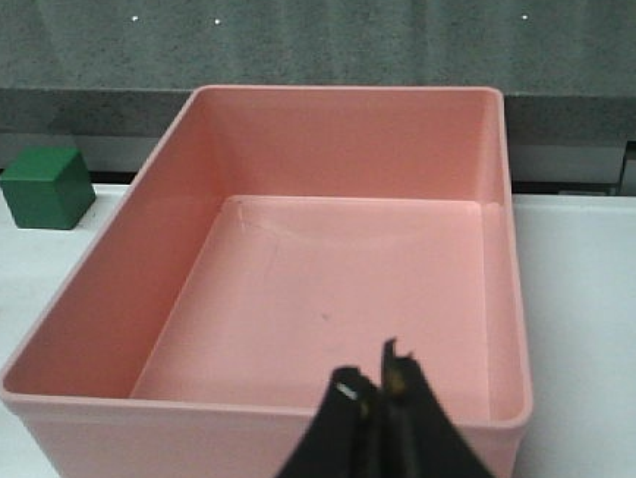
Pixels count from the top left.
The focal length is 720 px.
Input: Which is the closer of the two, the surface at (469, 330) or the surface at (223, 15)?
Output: the surface at (469, 330)
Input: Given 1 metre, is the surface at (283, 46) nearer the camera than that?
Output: yes
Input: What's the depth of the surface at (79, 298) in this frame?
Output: about 0.401 metres
